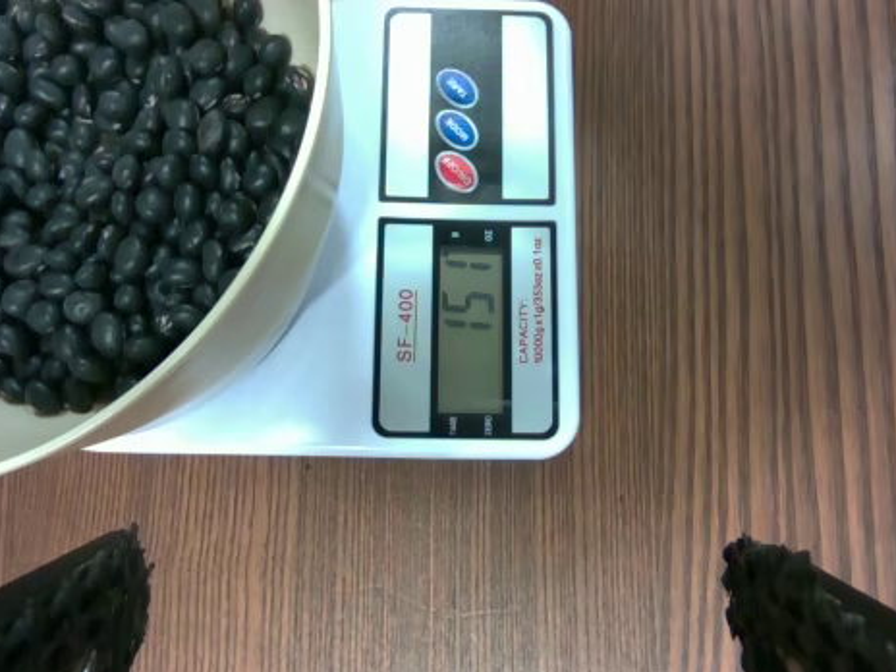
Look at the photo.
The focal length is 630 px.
where is the display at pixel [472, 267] relative to the camera? answer as x, y, z in m, using x right, y down, z forward.
(0.006, -0.026, 0.195)
